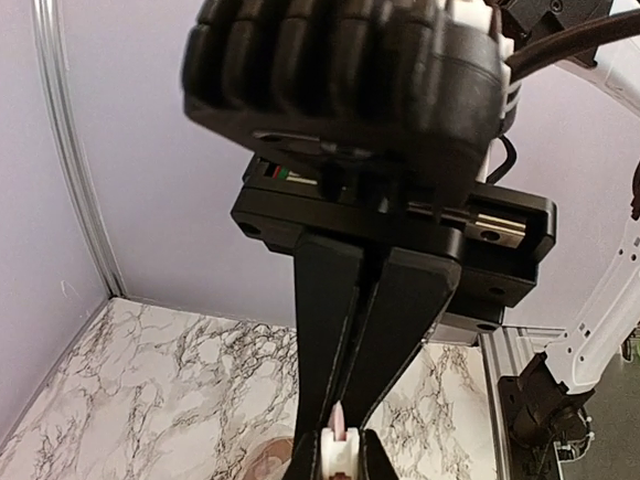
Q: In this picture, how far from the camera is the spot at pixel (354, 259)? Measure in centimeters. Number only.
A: 9.9
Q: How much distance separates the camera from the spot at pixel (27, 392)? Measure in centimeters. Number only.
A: 45.7
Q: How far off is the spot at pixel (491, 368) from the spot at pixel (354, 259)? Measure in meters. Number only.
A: 0.534
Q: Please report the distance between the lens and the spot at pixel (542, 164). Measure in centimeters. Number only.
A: 43.7
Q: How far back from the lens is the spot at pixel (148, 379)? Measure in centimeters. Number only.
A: 51.4
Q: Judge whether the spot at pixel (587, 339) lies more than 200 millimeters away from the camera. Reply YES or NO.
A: YES.
